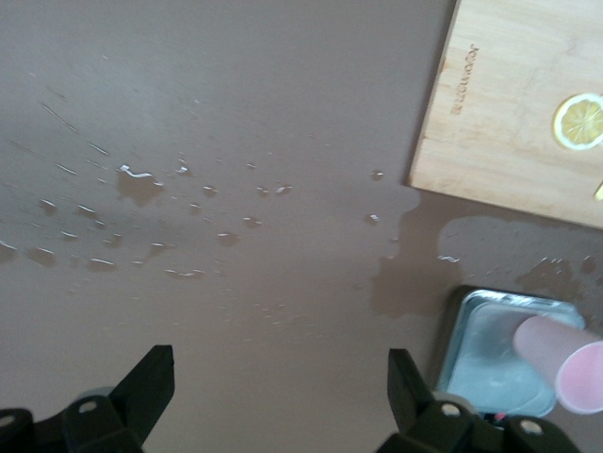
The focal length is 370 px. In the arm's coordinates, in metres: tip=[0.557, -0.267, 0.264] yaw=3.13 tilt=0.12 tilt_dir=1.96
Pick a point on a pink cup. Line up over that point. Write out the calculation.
Pink cup: at (563, 353)
Where the gripper would land: (284, 238)
Error right in the picture ≈ 0.267 m
Error up in the picture ≈ -0.097 m
Picture right, in the arm's axes = (cos(yaw), sin(yaw)) = (cos(3.13), sin(3.13)) = (-1.000, 0.012)
Picture up, in the arm's axes = (-sin(yaw), cos(yaw)) = (-0.012, -1.000)
Move = error right · picture right + error up · picture up = 0.267 · (-1.000, 0.012) + (-0.097) · (-0.012, -1.000) = (-0.266, 0.100) m
New position = tip + move = (0.557, -0.267) + (-0.266, 0.100) = (0.291, -0.167) m
Distance to move = √((-0.266)² + 0.100²) = 0.284 m
Lined up already (within 0.02 m)? 0.284 ≥ 0.02, so no
